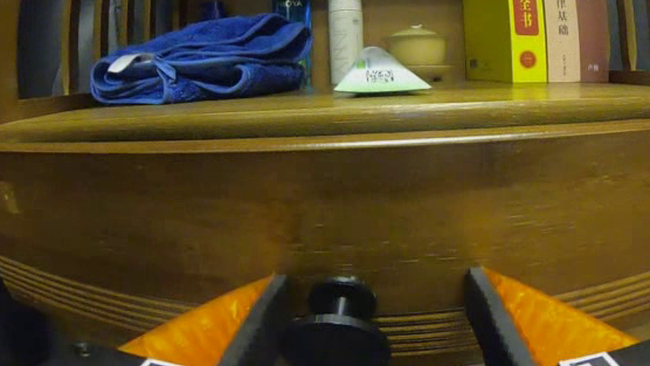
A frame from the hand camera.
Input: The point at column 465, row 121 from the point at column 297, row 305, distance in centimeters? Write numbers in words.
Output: Eleven centimetres
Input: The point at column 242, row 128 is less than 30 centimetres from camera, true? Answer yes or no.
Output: Yes
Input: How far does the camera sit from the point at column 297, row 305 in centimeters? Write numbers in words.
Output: Sixteen centimetres
